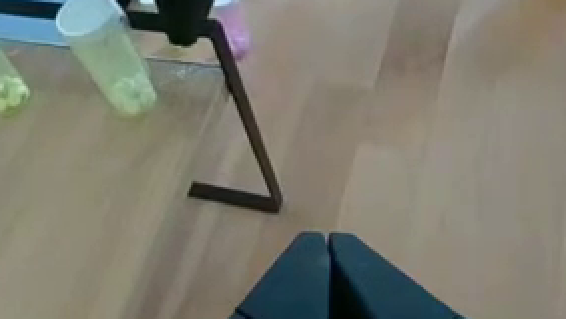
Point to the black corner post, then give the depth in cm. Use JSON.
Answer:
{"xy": [262, 158], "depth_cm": 38.4}

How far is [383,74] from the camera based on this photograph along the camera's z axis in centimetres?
49.5

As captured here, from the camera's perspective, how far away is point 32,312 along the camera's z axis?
0.880ft

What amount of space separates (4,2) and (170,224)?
0.15 m

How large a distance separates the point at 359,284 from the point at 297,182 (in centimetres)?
37.1

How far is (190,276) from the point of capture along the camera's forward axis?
1.408 feet

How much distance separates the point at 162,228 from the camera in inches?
11.10

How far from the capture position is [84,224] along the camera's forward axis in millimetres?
288

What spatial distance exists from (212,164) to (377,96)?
0.437ft

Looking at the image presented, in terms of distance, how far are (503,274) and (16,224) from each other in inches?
10.96

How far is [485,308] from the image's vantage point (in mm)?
386

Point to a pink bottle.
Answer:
[226, 20]

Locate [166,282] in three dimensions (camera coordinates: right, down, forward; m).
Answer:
(-0.078, 0.082, 0.430)

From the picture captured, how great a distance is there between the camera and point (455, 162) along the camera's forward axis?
44.3cm

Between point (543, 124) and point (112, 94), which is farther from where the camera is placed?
point (543, 124)

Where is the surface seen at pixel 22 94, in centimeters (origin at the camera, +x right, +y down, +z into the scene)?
(-13.7, -3.4, 33.4)

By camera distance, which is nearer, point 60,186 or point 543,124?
point 60,186

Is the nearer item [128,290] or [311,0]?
[128,290]

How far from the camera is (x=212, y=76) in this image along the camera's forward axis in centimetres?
32.2
